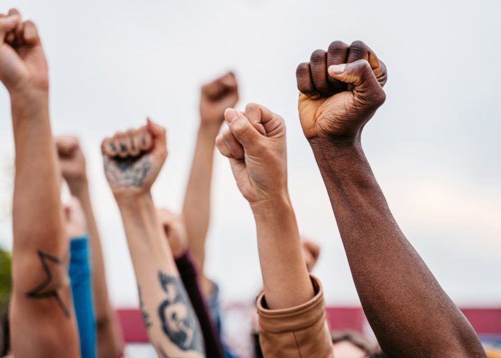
The real-world width of the beige jacket sleeve is close to 11.5 cm.
The real width of the jacket cuff is roughly 9.5 cm.
The distance of the jacket cuff at <292, 313> from the beige jacket sleeve at <295, 328> is about 2.3 cm.
The camera is separated from the jacket cuff by 115.8 cm.
